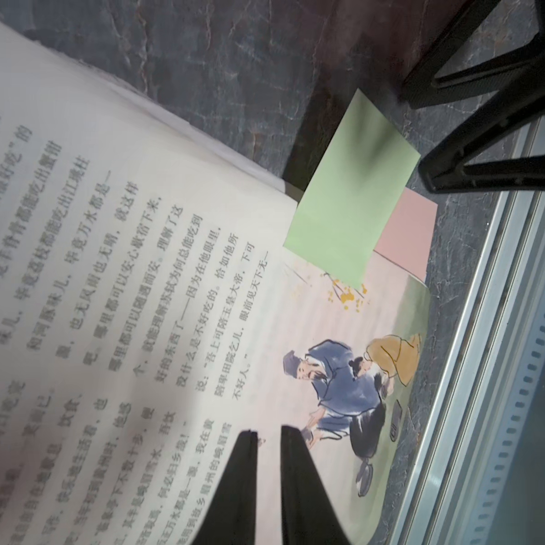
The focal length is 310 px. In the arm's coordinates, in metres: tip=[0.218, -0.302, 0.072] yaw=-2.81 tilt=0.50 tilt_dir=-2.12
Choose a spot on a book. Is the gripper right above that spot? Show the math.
Book: at (86, 319)
Going straight down, the gripper lands at: (231, 375)
Offset right in the image ≈ -0.054 m
Offset up in the image ≈ 0.031 m
Image right, in the arm's axes = (cos(yaw), sin(yaw)) = (cos(-2.81), sin(-2.81)) = (-0.946, -0.326)
Image up, in the arm's axes = (-sin(yaw), cos(yaw)) = (0.326, -0.946)
Move = offset right · image right + offset up · image up = -0.054 · (-0.946, -0.326) + 0.031 · (0.326, -0.946) = (0.061, -0.012) m
Goal = tip + move = (0.218, -0.302) + (0.061, -0.012) = (0.279, -0.314) m
Length of the move = √(0.061² + (-0.012)²) = 0.062 m
Lined up (within 0.02 m)? 0.062 ≥ 0.02, so no
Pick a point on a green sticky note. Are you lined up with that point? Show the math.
Green sticky note: at (368, 163)
Going straight down, the gripper lands at: (231, 375)
Offset right in the image ≈ 0.079 m
Offset up in the image ≈ 0.091 m
Image right, in the arm's axes = (cos(yaw), sin(yaw)) = (cos(-2.81), sin(-2.81)) = (-0.946, -0.326)
Image up, in the arm's axes = (-sin(yaw), cos(yaw)) = (0.326, -0.946)
Move = offset right · image right + offset up · image up = 0.079 · (-0.946, -0.326) + 0.091 · (0.326, -0.946) = (-0.045, -0.112) m
Goal = tip + move = (0.218, -0.302) + (-0.045, -0.112) = (0.173, -0.414) m
Length of the move = √((-0.045)² + (-0.112)²) = 0.121 m
Lined up (within 0.02 m)? 0.121 ≥ 0.02, so no
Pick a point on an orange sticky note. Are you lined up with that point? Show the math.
Orange sticky note: at (407, 233)
Going straight down, the gripper lands at: (231, 375)
Offset right in the image ≈ 0.119 m
Offset up in the image ≈ 0.055 m
Image right, in the arm's axes = (cos(yaw), sin(yaw)) = (cos(-2.81), sin(-2.81)) = (-0.946, -0.326)
Image up, in the arm's axes = (-sin(yaw), cos(yaw)) = (0.326, -0.946)
Move = offset right · image right + offset up · image up = 0.119 · (-0.946, -0.326) + 0.055 · (0.326, -0.946) = (-0.095, -0.091) m
Goal = tip + move = (0.218, -0.302) + (-0.095, -0.091) = (0.123, -0.393) m
Length of the move = √((-0.095)² + (-0.091)²) = 0.132 m
Lined up (within 0.02 m)? 0.132 ≥ 0.02, so no
